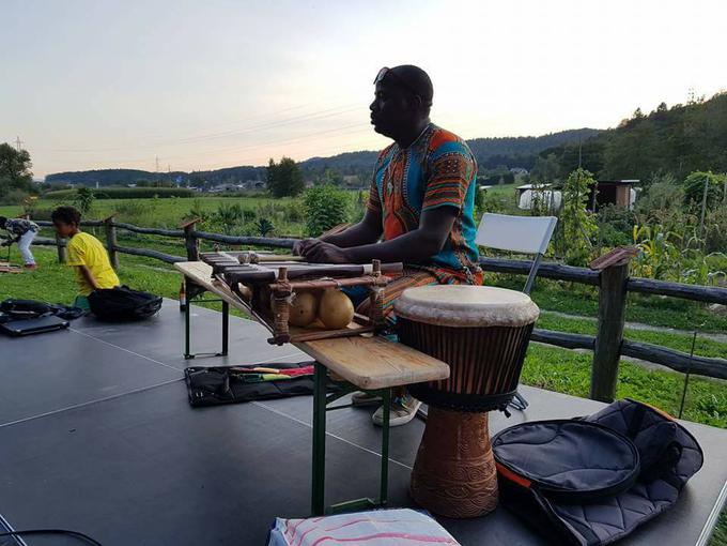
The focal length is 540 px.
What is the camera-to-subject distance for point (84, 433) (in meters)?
2.42

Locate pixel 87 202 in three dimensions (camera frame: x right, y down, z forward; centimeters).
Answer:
(-969, -246, 1908)

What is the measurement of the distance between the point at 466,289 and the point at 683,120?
29.0 metres

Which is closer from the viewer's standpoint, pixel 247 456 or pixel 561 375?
pixel 247 456

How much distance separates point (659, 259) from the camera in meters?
6.54

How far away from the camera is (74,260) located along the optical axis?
4.45 meters

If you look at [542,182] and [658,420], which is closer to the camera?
[658,420]

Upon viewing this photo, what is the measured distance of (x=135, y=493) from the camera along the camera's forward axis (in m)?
1.94

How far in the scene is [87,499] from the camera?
6.21 ft

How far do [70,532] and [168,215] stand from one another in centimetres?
1943

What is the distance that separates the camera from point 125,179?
49219mm

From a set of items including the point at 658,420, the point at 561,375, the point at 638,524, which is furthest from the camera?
the point at 561,375

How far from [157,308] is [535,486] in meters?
3.71

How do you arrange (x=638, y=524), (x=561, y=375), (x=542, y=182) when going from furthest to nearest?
(x=542, y=182) > (x=561, y=375) > (x=638, y=524)

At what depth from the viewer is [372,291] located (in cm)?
184

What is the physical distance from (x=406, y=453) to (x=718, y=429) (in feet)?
4.76

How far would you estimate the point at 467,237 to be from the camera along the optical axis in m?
2.36

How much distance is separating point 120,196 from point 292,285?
109ft

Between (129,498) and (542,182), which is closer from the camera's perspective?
(129,498)

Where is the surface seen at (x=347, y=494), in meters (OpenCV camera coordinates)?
(-0.06, 0.79, 1.95)

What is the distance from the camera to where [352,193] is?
1555 centimetres

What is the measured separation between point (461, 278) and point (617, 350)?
139cm

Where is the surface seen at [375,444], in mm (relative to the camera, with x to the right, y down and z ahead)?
(53, 736, 2332)
